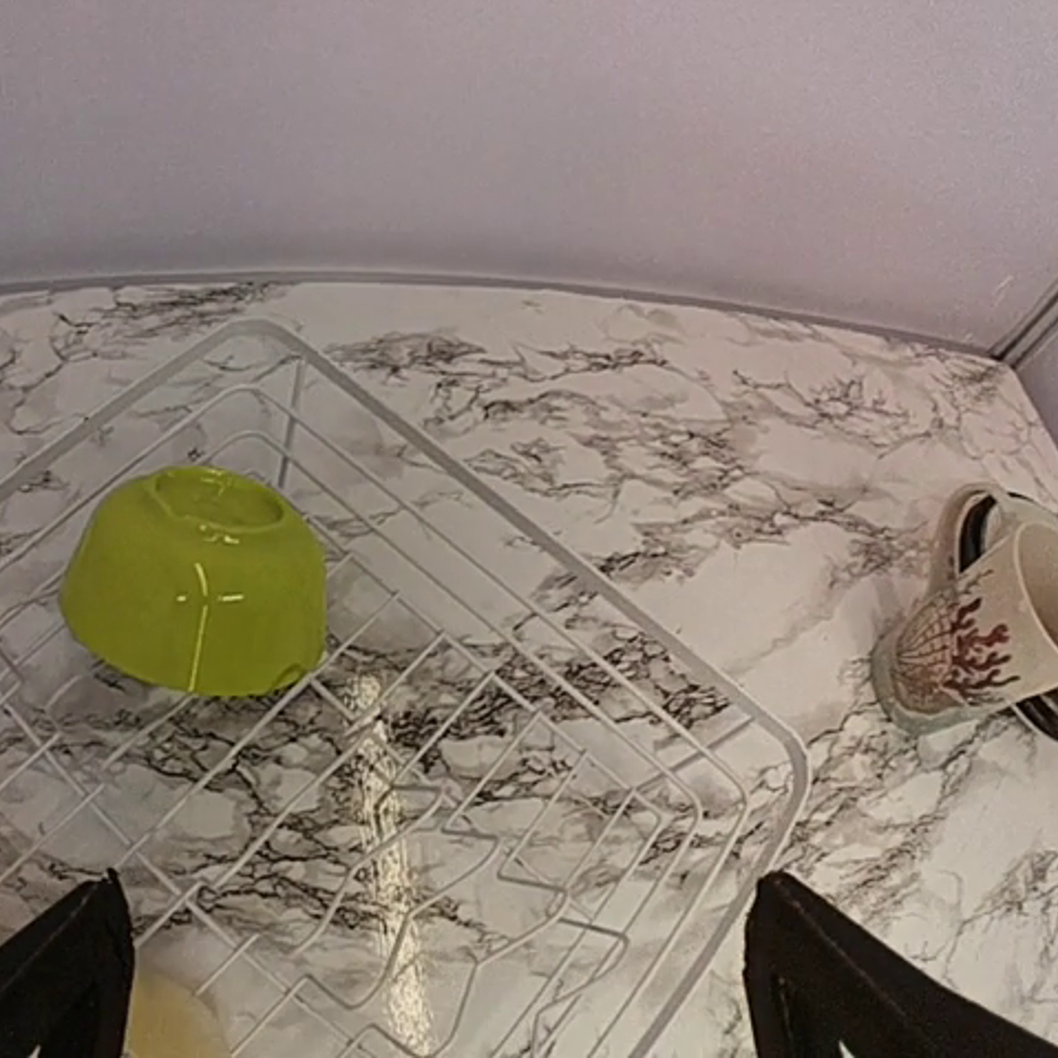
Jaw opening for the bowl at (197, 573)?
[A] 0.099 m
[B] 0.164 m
A
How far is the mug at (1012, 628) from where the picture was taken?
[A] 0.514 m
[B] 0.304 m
B
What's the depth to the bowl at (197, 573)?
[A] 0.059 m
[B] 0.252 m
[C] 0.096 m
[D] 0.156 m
B
